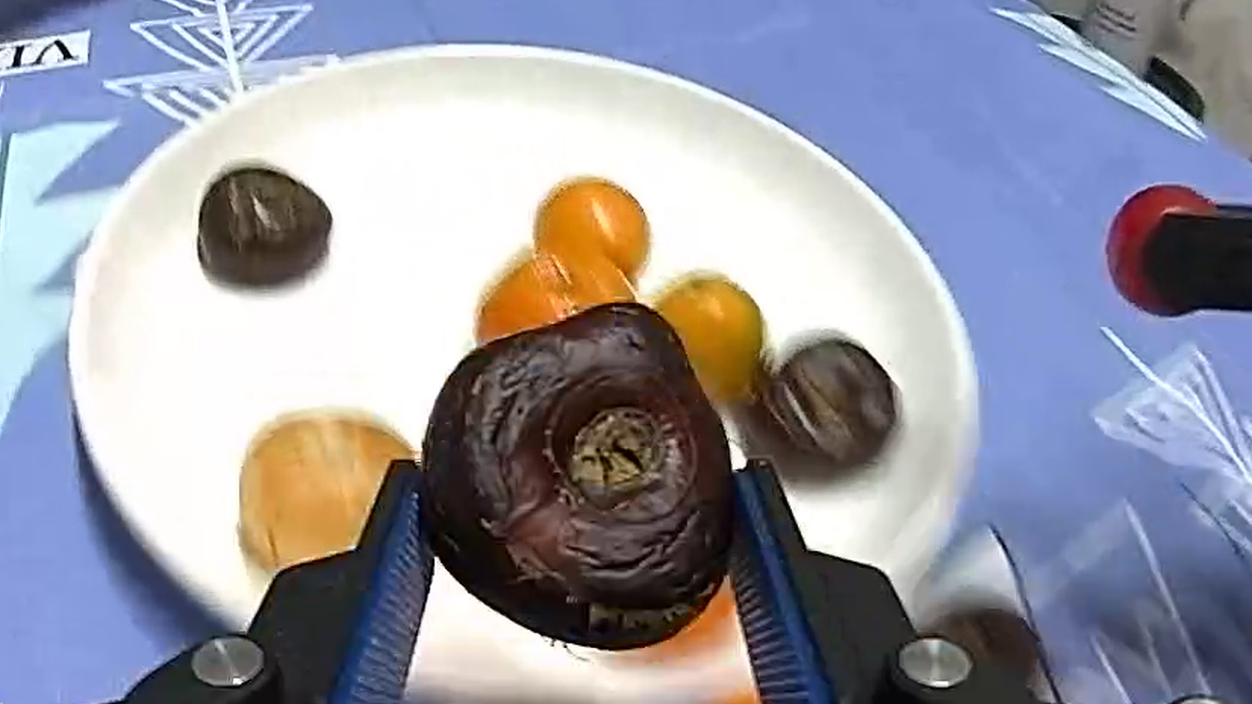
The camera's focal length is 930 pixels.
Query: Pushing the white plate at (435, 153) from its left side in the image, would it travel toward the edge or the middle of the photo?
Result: The middle.
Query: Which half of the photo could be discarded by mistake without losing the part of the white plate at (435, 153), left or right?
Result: Right.
